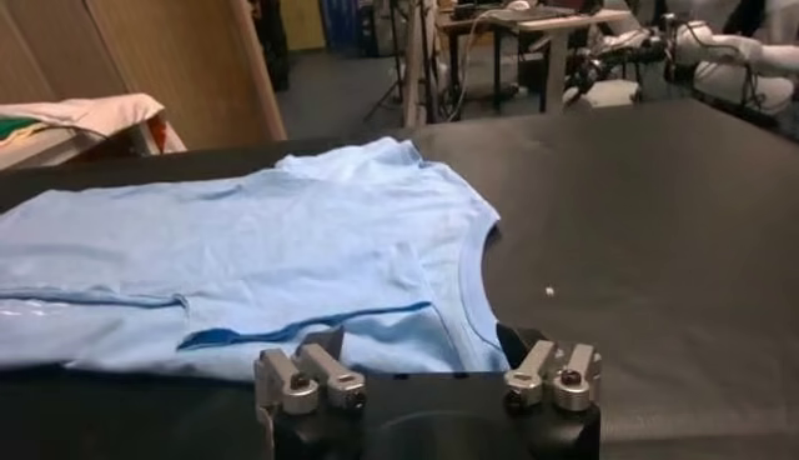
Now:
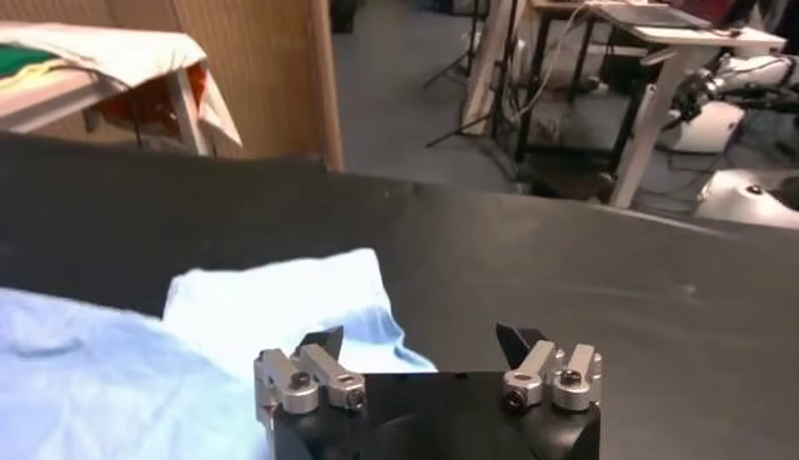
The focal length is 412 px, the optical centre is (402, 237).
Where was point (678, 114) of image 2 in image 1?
[576, 89]
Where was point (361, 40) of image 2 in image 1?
[299, 92]
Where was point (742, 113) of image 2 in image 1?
[636, 85]
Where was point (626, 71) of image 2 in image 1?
[537, 73]
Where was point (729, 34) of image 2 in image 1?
[589, 14]
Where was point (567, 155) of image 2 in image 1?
hidden
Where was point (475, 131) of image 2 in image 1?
hidden
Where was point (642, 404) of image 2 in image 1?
[502, 190]
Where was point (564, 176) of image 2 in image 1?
hidden
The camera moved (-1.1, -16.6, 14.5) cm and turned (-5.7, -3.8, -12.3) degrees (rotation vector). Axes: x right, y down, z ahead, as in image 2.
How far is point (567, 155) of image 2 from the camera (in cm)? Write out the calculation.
Same point in image 1: hidden, so can't triangulate
Depth: about 224.4 cm
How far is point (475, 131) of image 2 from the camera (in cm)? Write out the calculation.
Same point in image 1: hidden, so can't triangulate
Depth: about 247.5 cm
